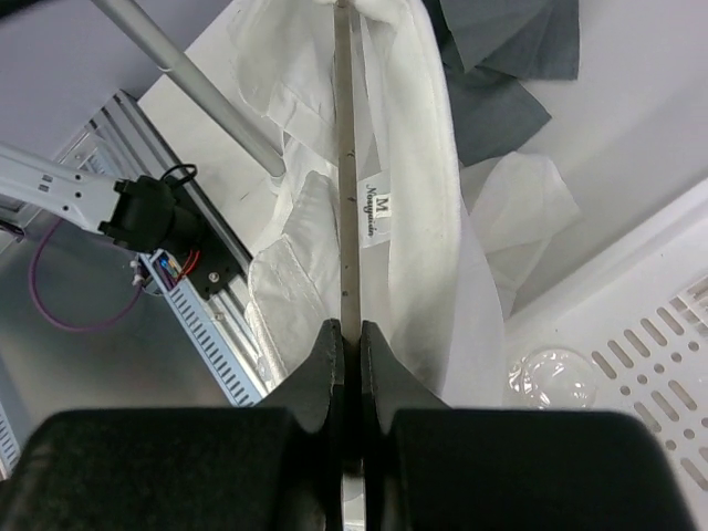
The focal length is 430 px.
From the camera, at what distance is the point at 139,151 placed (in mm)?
685

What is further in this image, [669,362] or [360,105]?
[669,362]

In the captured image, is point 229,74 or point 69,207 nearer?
point 69,207

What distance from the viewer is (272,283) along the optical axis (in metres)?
0.184

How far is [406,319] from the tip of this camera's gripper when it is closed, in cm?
2.3

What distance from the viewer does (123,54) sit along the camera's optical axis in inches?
27.25

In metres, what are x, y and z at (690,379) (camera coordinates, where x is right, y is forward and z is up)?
(0.307, 0.395, -0.101)

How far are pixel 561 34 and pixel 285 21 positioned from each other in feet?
1.443

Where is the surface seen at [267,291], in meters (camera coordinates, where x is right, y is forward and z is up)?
(-0.038, 0.182, -0.009)

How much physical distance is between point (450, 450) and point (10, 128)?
34.23 inches

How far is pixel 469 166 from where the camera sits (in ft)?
1.703

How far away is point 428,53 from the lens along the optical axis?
0.158m

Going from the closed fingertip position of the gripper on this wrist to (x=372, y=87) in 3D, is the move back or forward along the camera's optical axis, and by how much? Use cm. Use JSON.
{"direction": "forward", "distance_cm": 5.3}

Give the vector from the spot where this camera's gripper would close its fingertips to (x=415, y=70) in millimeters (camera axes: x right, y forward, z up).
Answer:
(23, 14, 95)

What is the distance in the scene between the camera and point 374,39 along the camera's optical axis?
182 mm

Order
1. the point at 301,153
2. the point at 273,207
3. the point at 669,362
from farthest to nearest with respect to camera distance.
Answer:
the point at 273,207 → the point at 669,362 → the point at 301,153

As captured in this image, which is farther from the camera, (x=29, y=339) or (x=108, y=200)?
(x=29, y=339)

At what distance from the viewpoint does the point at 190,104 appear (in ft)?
2.211

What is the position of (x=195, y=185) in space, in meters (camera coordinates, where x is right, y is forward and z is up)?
(-0.242, 0.640, 0.126)

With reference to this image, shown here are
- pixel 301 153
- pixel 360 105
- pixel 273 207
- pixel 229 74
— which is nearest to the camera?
pixel 360 105

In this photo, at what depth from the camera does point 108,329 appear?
2.116 feet

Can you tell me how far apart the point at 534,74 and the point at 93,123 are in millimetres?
696

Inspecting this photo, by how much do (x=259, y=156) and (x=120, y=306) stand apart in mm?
340

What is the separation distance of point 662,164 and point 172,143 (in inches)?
25.86

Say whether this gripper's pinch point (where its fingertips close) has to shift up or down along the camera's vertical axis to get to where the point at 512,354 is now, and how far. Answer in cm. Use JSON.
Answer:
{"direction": "down", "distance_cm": 6.8}

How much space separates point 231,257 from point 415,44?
474 mm

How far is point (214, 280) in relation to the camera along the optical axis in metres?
0.590
